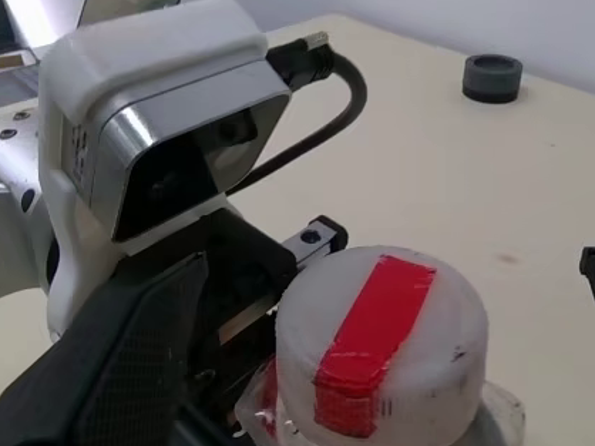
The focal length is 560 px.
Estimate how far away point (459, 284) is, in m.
0.11
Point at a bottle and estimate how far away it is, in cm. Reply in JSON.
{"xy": [376, 411], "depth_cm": 9.1}
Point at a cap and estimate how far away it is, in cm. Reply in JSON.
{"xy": [382, 328], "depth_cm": 9.8}
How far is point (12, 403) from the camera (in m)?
0.06
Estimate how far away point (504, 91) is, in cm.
63.2
